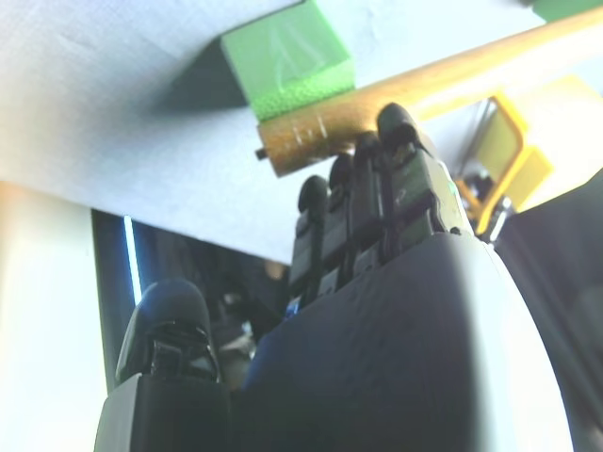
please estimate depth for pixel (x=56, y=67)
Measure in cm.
16.5
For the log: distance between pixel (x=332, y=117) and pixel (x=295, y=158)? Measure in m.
0.030
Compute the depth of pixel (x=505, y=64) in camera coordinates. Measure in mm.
177
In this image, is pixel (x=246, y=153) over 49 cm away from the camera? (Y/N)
N
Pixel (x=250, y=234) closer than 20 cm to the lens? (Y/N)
N
